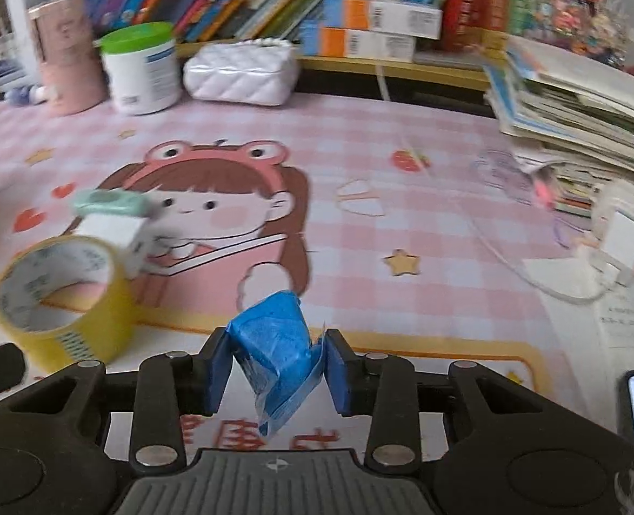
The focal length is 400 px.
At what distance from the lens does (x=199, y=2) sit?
47.8 cm

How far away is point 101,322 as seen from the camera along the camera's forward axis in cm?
19.7

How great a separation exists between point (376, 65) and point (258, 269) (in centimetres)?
33.6

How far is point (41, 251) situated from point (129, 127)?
24.0 cm

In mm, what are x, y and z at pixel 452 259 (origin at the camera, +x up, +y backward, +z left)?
(-2, -282, -99)

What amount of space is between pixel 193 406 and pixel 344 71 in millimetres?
473

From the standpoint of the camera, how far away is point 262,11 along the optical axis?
0.485 metres

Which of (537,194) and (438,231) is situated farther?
(537,194)

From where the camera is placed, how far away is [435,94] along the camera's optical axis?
0.484 m

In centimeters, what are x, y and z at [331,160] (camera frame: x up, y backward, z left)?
(8.9, -36.6, -1.4)

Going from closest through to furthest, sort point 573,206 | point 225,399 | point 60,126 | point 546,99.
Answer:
point 225,399
point 546,99
point 573,206
point 60,126

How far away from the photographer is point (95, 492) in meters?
0.043

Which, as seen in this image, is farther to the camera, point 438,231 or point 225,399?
point 438,231

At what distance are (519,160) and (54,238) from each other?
382 mm

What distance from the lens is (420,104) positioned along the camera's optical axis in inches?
19.11

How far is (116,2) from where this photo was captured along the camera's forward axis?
1.561 ft

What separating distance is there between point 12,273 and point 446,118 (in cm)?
46.4

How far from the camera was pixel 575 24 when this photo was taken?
1.246 ft

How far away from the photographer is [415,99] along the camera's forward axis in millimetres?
487

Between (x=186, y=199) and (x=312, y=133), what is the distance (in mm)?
153

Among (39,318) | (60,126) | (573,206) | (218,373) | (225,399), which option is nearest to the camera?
(218,373)

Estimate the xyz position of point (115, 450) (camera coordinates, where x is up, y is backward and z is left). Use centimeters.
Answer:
(-10.1, -17.1, 9.9)

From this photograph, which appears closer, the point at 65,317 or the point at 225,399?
the point at 225,399
